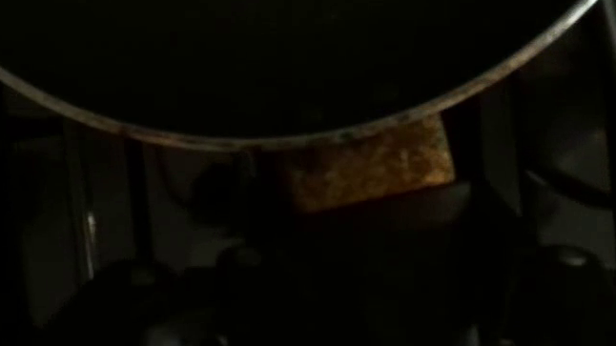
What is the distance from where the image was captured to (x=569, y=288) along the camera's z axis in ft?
0.386

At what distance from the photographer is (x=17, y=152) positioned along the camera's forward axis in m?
0.246

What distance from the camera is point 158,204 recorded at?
248 millimetres

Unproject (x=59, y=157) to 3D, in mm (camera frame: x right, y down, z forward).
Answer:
(-91, -6, 247)

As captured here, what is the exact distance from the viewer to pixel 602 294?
4.53 inches

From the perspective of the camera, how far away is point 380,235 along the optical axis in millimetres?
152

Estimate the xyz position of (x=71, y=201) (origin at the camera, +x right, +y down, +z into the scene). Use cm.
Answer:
(-8.6, 1.0, 24.8)

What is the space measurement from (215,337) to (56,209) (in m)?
0.150

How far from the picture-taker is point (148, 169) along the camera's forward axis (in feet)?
0.812

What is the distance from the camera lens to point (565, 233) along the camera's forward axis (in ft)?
0.828

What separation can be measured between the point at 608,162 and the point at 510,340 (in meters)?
0.132

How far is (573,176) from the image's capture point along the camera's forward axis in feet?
0.826

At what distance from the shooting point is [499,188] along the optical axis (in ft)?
0.803

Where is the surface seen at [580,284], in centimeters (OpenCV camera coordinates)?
(4.4, 1.8, 12.0)
